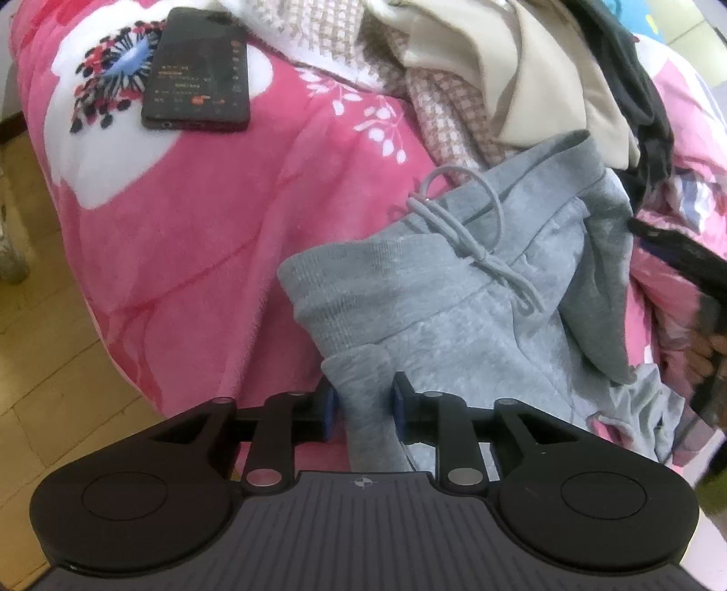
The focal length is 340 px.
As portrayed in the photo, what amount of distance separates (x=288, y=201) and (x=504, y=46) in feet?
0.819

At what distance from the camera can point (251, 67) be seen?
220 millimetres

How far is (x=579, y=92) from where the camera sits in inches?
9.58

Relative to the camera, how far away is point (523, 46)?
8.91 inches

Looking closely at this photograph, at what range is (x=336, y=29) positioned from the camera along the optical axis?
24.5 cm

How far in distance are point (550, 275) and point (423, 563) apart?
25.3 cm

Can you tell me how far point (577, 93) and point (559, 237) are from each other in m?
0.164

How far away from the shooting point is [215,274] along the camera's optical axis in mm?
168

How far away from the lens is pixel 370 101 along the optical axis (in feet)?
0.920

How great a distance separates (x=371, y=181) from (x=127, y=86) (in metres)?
0.205

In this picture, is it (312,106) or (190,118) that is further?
(312,106)

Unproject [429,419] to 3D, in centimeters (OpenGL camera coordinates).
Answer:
(1.9, -3.5, -9.3)

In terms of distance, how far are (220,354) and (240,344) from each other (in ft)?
0.042

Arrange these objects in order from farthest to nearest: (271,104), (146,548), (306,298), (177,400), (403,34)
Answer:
(403,34) > (271,104) > (177,400) > (306,298) > (146,548)

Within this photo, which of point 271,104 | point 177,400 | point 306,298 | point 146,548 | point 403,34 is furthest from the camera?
point 403,34

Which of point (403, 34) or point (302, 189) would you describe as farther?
point (403, 34)

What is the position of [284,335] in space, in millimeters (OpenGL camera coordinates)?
(-43, -19, -174)

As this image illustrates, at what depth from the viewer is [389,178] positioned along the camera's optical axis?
250mm

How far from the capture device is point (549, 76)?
0.234 m

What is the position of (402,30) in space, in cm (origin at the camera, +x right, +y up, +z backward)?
(3.9, 27.9, -26.6)

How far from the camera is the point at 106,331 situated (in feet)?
0.647

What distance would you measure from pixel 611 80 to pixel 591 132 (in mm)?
79

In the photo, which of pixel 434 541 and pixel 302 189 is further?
pixel 302 189
